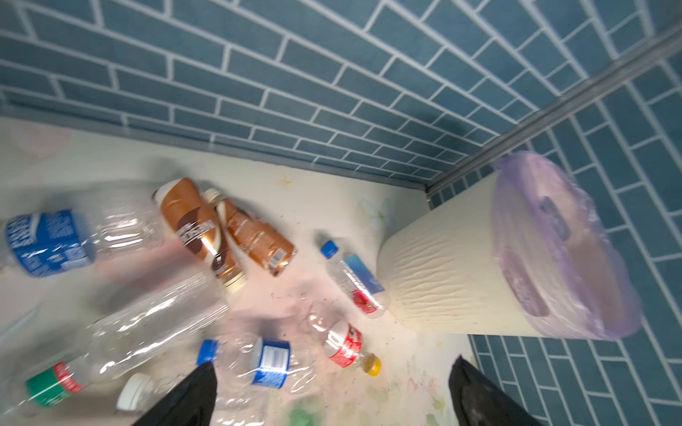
<question>Guess how far pixel (522,167) is from the lens. In inches, please. A rough figure will do. Tell me briefly.</question>
<answer>Estimated at 12 in.</answer>
<question>How much distance separates the camera from the brown bottles at pixel (221,233) in inches? A rough figure will do. Tell me briefly.</question>
<answer>Its depth is about 14 in.</answer>
<question>camera distance: pixel (226,272) less than pixel (386,253)?</question>
<answer>yes</answer>
